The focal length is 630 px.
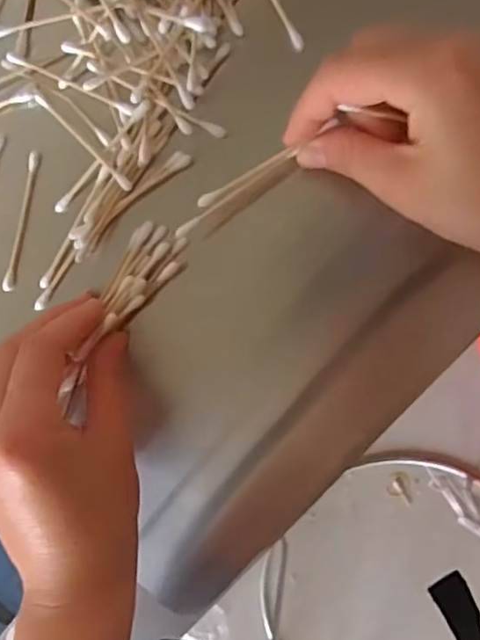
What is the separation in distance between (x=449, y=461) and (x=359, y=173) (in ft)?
1.972

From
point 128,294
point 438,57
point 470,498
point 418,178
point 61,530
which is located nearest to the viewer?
point 438,57

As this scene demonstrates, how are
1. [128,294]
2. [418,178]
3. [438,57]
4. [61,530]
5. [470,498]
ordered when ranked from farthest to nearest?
[470,498], [128,294], [61,530], [418,178], [438,57]

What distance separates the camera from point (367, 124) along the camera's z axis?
0.864ft

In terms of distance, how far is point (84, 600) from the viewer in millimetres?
266

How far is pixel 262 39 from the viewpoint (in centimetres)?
49.0

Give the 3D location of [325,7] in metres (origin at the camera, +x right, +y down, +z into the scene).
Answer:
(0.064, -0.234, 0.473)

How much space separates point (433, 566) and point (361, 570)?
89mm

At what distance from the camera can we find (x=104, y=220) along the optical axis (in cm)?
31.5

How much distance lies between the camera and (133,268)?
1.035 ft

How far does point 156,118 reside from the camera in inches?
12.19

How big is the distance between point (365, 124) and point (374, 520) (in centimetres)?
63.0

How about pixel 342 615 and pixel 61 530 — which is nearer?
pixel 61 530

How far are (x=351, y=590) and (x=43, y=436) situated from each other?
25.78 inches

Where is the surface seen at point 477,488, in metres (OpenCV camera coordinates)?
(0.290, 0.205, 0.759)

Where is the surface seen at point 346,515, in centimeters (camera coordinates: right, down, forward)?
(13.6, 24.9, 79.6)

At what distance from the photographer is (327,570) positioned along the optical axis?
2.649ft

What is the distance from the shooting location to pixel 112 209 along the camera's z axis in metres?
0.314

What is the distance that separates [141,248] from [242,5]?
26.2 centimetres

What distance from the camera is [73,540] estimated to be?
26.5 cm

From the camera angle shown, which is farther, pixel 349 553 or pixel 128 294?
pixel 349 553

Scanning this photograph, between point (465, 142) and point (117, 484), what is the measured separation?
0.656ft
